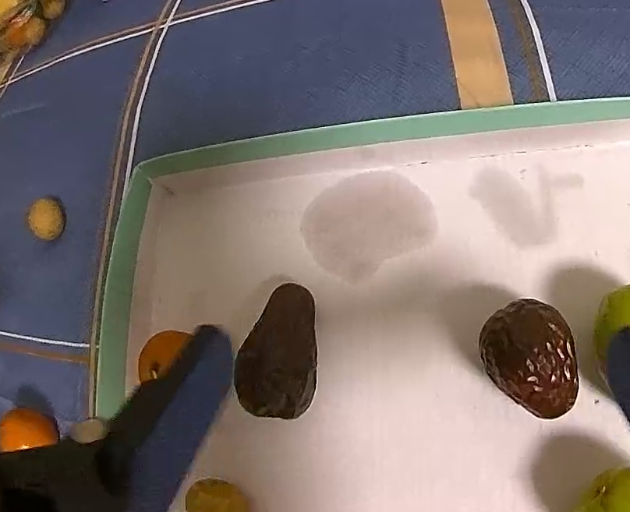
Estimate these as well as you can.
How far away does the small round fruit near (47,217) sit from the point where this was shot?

26.0 cm.

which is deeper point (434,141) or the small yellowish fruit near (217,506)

Point (434,141).

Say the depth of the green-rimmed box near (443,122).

18.8 cm.

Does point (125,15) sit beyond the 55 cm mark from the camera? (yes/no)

No.

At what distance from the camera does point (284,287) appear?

19.6 cm.

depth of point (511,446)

16.1 cm.

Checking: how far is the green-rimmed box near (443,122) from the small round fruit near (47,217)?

23.3 cm.

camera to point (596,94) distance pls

18.8 cm.

